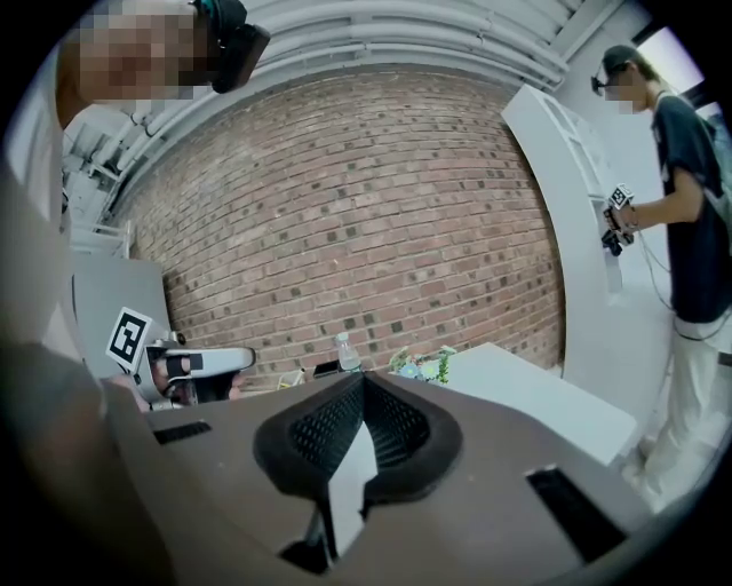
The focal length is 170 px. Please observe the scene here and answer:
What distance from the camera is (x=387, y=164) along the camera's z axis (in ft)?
2.146

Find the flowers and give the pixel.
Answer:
(419, 364)

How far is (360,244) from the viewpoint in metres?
0.667

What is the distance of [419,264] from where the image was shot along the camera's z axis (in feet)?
2.193

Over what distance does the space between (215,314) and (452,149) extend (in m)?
1.399

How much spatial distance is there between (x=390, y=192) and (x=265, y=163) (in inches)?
24.53

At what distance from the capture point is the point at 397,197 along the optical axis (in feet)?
2.164

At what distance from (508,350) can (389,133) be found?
1.187 metres

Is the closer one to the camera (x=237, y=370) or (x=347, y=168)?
(x=237, y=370)

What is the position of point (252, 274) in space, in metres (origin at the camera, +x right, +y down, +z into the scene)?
(-0.499, -0.072, 0.673)

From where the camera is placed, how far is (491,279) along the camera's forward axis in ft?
2.191

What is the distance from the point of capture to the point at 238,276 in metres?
0.674

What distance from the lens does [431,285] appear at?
670 mm

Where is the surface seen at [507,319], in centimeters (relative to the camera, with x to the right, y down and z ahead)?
(65.6, 13.7, 67.2)

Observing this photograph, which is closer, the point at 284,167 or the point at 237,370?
the point at 237,370

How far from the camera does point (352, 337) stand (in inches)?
26.69

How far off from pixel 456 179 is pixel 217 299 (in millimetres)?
1249
